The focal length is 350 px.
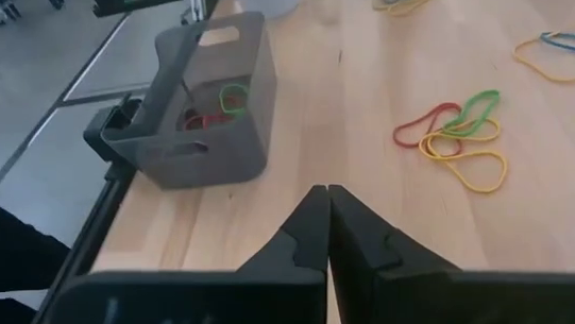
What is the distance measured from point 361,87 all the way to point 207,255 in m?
0.240

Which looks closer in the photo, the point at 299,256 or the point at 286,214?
the point at 299,256

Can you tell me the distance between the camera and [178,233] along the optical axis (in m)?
0.315

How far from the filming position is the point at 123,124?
0.370 meters

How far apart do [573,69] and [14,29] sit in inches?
200.94

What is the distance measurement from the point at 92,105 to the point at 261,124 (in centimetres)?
234.2

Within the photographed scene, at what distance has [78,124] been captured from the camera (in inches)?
84.58

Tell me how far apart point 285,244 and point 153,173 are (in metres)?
0.292

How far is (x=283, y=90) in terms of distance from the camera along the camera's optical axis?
1.365 feet

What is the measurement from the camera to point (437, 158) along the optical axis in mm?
296

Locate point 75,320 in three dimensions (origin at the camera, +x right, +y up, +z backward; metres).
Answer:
(-0.021, -0.016, -0.036)

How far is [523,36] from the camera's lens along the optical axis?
37.8 centimetres

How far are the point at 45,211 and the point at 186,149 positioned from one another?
71.03 inches

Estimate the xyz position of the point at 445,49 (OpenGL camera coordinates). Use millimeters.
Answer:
(186, 132, -395)

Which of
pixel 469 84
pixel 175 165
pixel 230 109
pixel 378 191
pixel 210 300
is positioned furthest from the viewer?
pixel 230 109

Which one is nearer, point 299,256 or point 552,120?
point 299,256

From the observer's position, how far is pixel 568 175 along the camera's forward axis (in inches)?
10.21

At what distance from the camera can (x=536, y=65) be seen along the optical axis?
34.4cm

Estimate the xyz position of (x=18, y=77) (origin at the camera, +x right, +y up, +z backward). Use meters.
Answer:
(-2.324, 0.736, -2.965)

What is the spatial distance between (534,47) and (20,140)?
8.991 feet

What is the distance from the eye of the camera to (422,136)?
0.319 m

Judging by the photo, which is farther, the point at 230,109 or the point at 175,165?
the point at 230,109

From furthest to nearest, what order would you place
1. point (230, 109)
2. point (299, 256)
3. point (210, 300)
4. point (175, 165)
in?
point (230, 109), point (175, 165), point (299, 256), point (210, 300)
